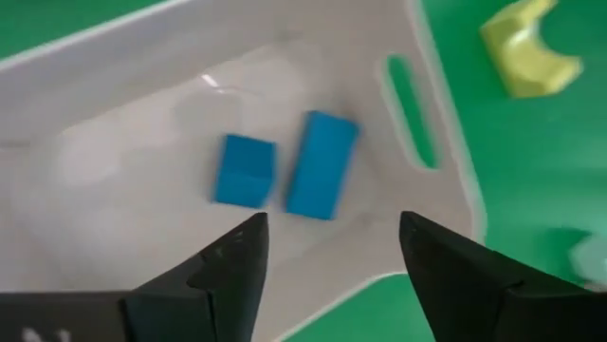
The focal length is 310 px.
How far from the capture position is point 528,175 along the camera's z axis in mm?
257

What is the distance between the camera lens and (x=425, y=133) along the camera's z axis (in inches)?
8.66

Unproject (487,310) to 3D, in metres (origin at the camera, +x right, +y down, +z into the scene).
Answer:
(0.036, 0.027, 0.061)

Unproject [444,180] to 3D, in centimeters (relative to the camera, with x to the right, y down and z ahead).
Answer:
(6.7, 0.3, 14.8)

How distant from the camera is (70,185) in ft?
0.499

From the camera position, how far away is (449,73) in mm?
218

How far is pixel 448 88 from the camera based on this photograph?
0.722 ft

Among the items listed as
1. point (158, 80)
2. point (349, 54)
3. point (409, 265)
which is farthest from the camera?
point (349, 54)

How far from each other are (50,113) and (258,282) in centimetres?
10.7

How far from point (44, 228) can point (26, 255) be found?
0.57 inches

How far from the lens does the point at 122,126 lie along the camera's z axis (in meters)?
0.155

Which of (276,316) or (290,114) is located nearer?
(276,316)

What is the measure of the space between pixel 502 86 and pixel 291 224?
0.631ft

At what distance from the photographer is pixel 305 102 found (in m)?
0.186

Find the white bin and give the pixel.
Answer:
(427,57)

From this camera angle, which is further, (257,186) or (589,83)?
(589,83)

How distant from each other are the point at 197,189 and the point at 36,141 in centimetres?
7.5

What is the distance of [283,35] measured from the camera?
180 mm
